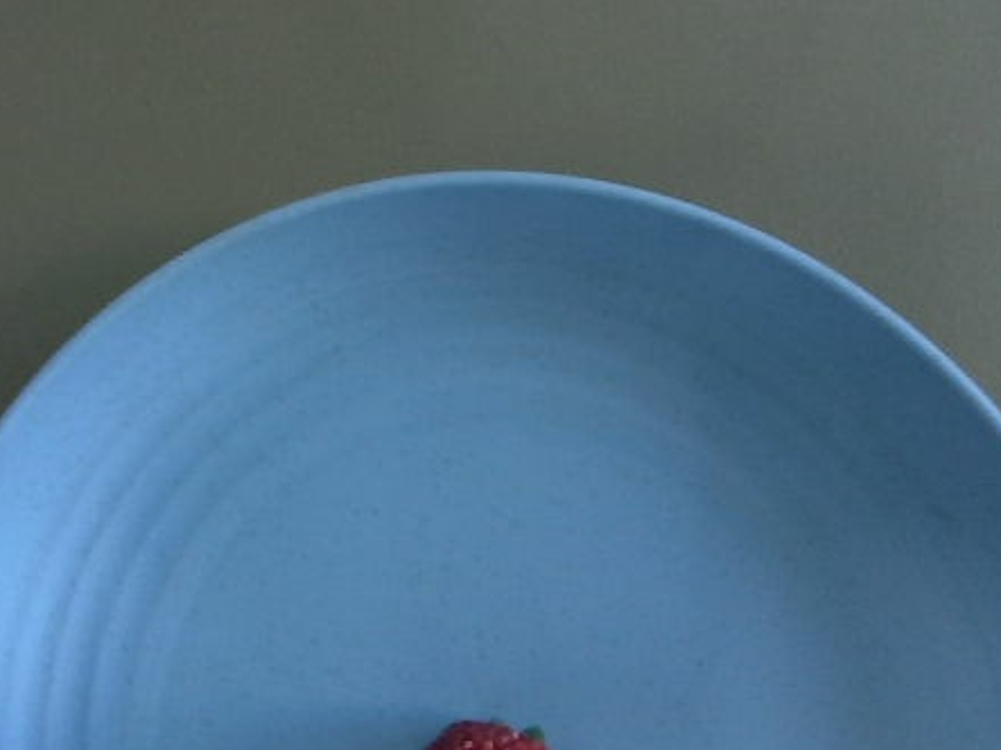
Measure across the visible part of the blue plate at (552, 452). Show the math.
Physical span ≈ 9.6 cm
Edge pixels: (500, 175), (500, 717)
Span in the image = 717 − 175 = 542 px
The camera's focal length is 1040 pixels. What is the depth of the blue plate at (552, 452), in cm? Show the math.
Depth = focal length × physical span / span in the image = 1040 × 9.6 / 542 = 18.4 cm
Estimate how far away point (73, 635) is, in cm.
19.1
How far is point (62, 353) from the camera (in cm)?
18.5
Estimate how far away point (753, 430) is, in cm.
18.6
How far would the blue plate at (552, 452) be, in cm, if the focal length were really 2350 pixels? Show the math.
Depth = focal length × physical span / span in the image = 2350 × 9.6 / 542 = 41.6 cm
